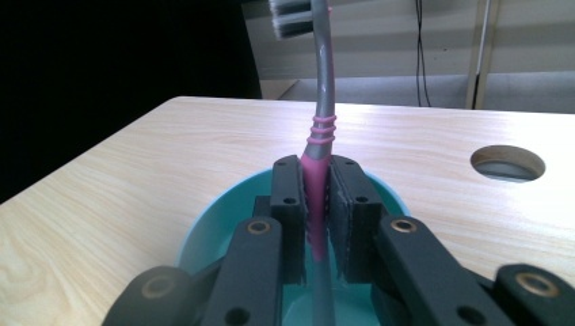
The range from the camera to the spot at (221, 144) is 38.1 cm.
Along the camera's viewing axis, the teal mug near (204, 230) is 12.5 cm out.
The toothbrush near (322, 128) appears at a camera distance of 10.0 cm.
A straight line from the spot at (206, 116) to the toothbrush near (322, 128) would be 39.4 cm long.
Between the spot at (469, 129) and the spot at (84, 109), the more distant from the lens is the spot at (84, 109).
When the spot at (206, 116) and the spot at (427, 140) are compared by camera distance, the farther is the spot at (206, 116).
